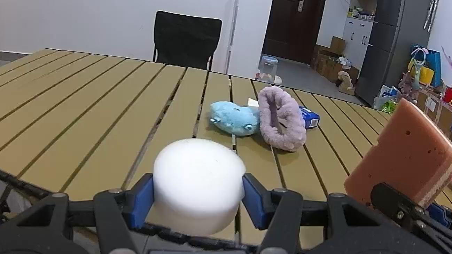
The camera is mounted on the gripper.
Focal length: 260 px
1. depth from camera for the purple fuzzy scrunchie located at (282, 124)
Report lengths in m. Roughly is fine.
0.36 m
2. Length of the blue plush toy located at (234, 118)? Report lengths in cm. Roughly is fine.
8 cm
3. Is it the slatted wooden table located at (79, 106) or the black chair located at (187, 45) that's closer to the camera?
the slatted wooden table
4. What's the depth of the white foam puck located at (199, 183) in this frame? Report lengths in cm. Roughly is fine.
13 cm
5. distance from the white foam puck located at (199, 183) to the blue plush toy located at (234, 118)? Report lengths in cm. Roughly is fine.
26 cm
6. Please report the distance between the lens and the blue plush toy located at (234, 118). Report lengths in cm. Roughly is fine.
38 cm
